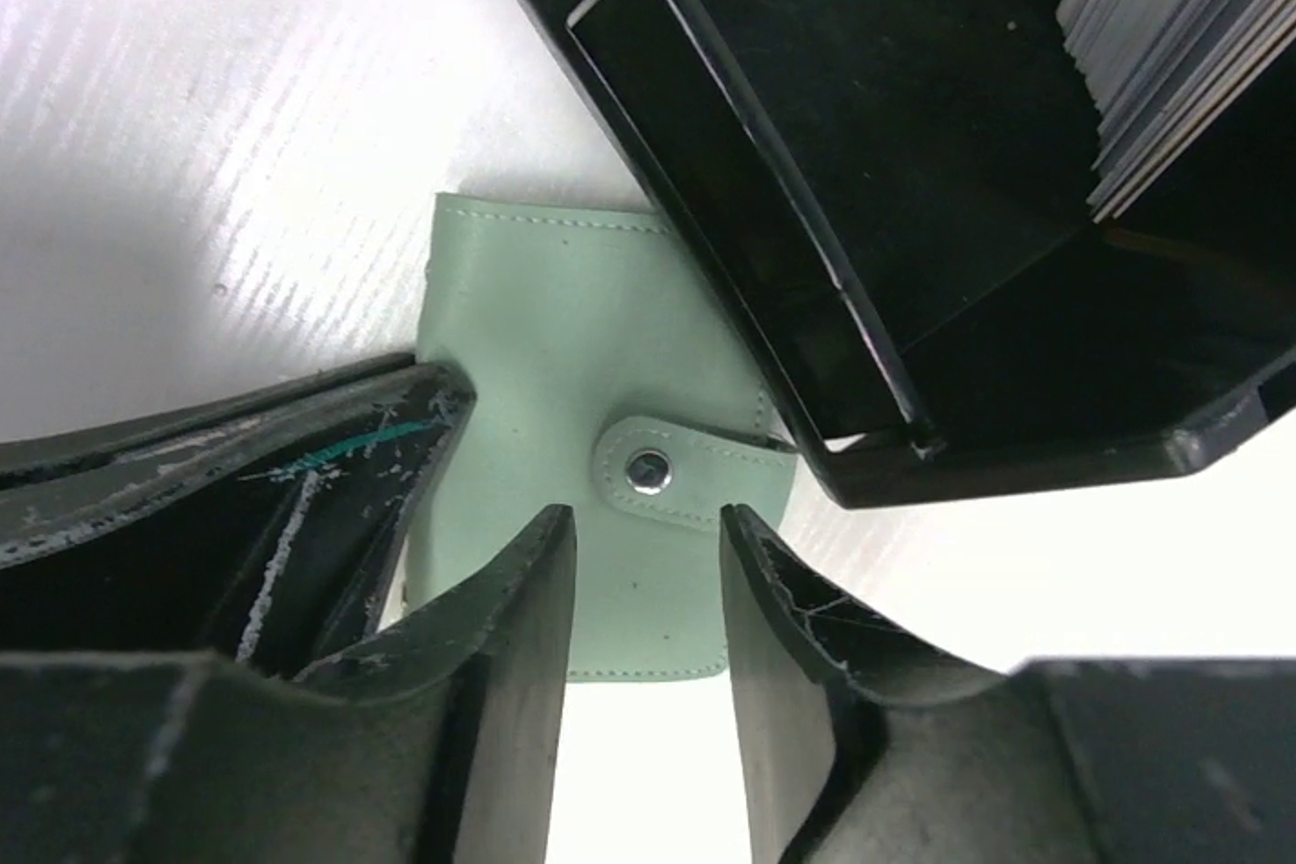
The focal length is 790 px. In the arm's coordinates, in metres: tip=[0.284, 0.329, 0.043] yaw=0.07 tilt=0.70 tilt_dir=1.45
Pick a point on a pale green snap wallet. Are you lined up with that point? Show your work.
Pale green snap wallet: pixel (616, 428)
Where the gripper would land if lowered straight down: (631, 490)
Gap right in the image ≈ -0.003 m
Gap up in the image ≈ 0.014 m
Image right, in the arm's axes = (cos(yaw), sin(yaw)) = (cos(0.07), sin(0.07)) = (0.998, 0.070)
Image up, in the arm's axes = (-sin(yaw), cos(yaw)) = (-0.070, 0.998)
Move = gap right × image right + gap up × image up = -0.003 × (0.998, 0.070) + 0.014 × (-0.070, 0.998) = (-0.004, 0.014) m
Goal = tip + move = (0.284, 0.329) + (-0.004, 0.014) = (0.280, 0.343) m
Length of the move = √((-0.004)² + 0.014²) = 0.015 m
Lined up (within 0.02 m)? 0.015 < 0.02, so yes
